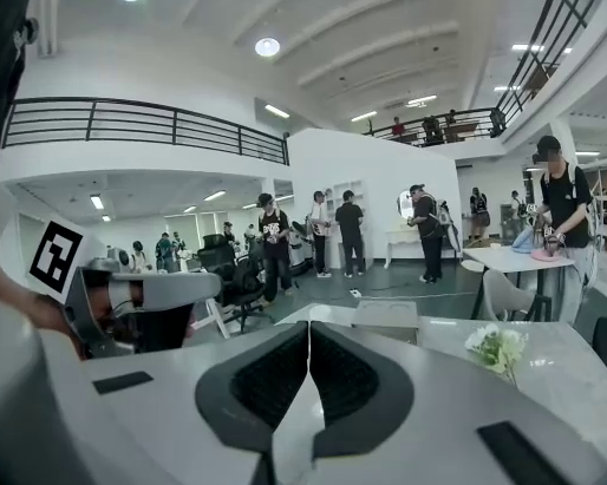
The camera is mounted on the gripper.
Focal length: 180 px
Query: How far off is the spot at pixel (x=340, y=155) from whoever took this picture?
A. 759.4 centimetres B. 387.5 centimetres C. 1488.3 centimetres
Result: B.
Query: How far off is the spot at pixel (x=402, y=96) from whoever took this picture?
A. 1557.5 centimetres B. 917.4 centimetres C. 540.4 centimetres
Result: C.
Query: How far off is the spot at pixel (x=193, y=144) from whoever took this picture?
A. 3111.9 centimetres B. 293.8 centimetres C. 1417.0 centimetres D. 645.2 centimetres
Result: B.
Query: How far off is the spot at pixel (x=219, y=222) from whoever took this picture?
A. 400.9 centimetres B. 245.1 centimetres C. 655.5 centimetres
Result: C.
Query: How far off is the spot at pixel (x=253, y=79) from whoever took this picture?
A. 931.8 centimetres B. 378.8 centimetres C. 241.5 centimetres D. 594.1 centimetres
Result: B.
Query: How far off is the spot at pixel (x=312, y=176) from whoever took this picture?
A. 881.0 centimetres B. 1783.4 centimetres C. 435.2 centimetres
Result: C.
